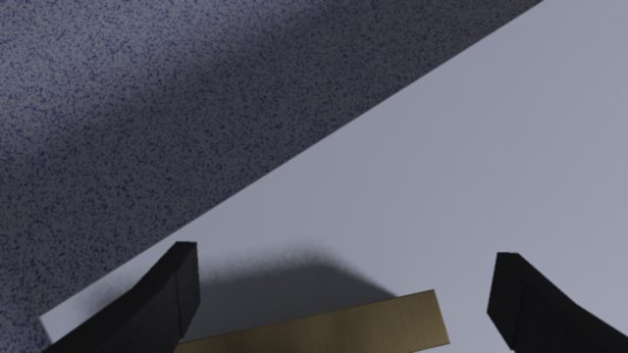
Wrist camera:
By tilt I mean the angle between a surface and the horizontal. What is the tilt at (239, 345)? Roughly 0 degrees
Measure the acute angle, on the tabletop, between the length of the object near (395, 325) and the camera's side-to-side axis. Roughly 12 degrees
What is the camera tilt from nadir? Roughly 22 degrees
